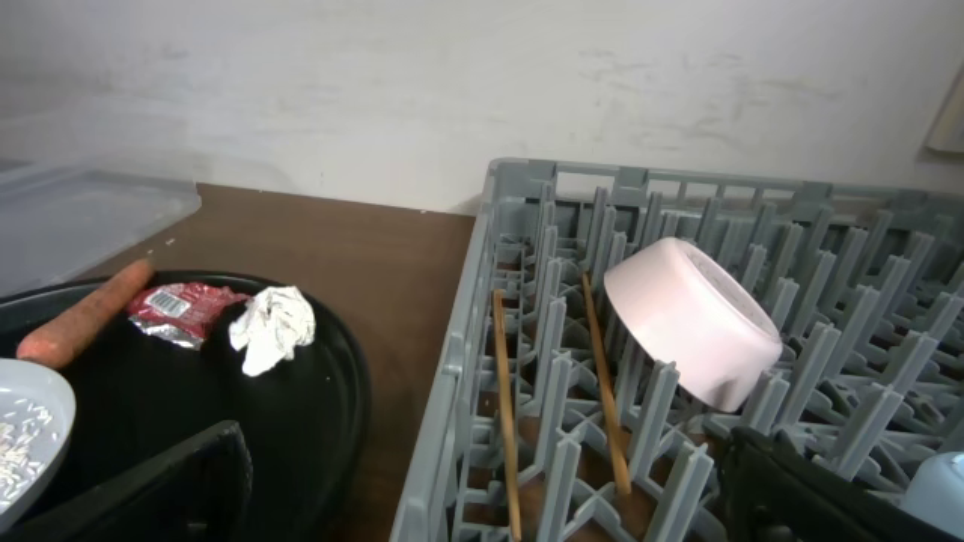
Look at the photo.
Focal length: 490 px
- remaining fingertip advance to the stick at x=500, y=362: 9.0 inches.
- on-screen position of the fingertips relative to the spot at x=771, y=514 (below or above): Above.
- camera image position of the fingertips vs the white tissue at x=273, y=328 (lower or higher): Lower.
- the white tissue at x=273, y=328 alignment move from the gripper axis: Left by 6.2 inches, then down by 4.9 inches.
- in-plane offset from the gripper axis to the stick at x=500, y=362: Right by 0.6 inches, then down by 5.5 inches.
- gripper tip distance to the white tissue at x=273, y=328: 12.6 inches.
